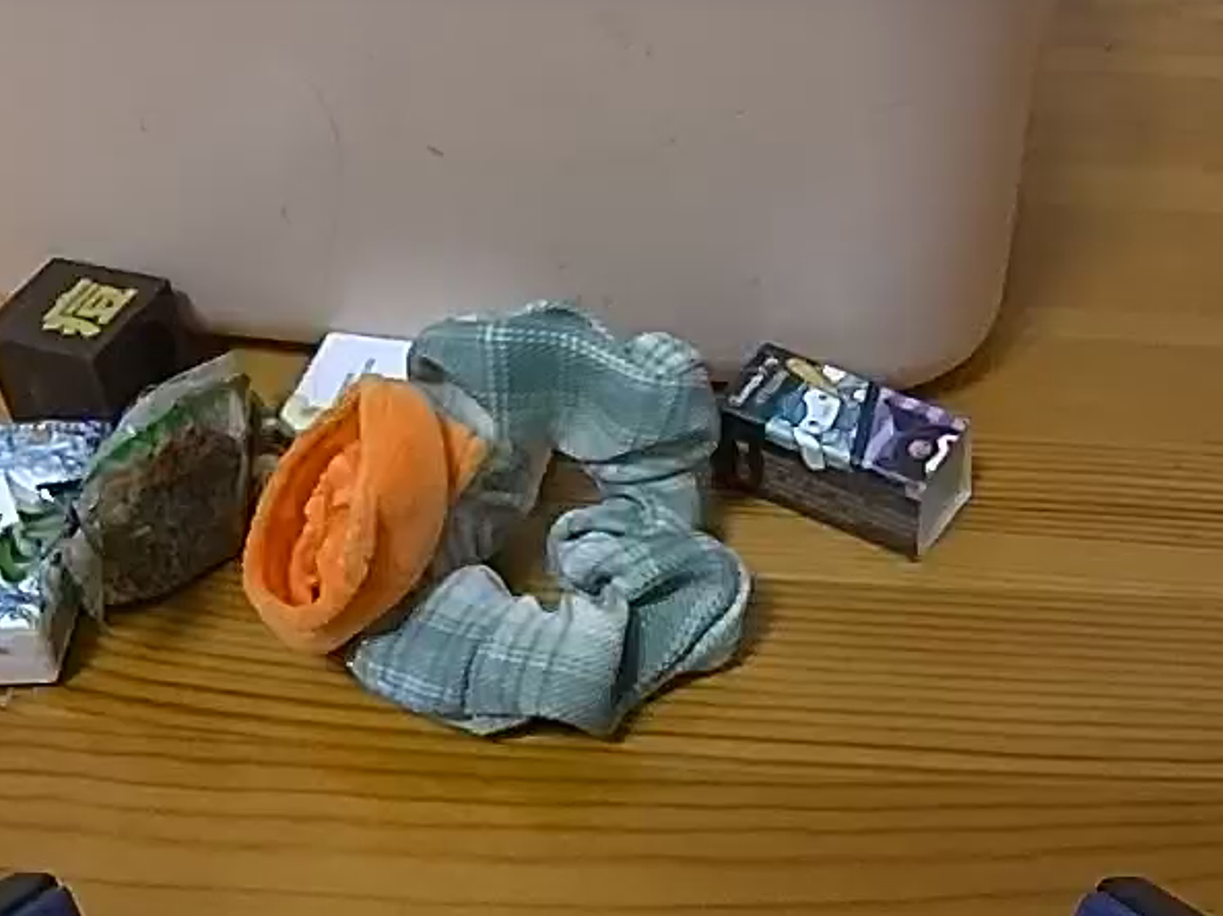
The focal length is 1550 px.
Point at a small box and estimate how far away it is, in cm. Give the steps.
Location: (867, 459)
Endpoints: (819, 518), (870, 380)
Apparent size = √((870 - 819)² + (518 - 380)²) = 147 px
Real size ≈ 3.0 cm
Depth = focal length · real size / apparent size = 1550 · 3.0 / 147 = 31.6 cm
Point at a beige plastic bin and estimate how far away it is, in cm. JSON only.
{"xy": [625, 3], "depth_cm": 27.0}
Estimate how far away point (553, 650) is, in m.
0.270
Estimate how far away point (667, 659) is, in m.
0.280
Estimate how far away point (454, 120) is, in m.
0.299
